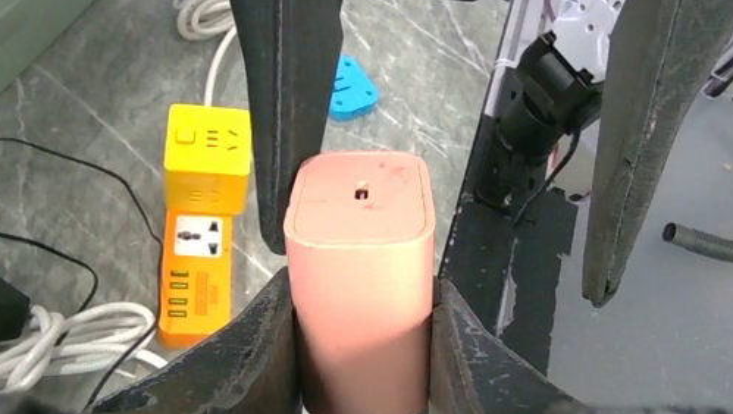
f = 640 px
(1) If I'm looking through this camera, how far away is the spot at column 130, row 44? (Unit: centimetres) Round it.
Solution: Looks like 60 centimetres.
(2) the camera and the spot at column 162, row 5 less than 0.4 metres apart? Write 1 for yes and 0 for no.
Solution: 0
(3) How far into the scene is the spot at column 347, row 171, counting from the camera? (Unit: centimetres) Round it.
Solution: Approximately 13 centimetres.
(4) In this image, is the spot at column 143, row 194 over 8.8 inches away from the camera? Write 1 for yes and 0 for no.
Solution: 1
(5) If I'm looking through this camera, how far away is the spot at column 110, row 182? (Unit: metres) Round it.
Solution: Somewhere near 0.53 metres.
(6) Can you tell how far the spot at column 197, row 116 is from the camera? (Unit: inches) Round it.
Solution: Looks like 19 inches.
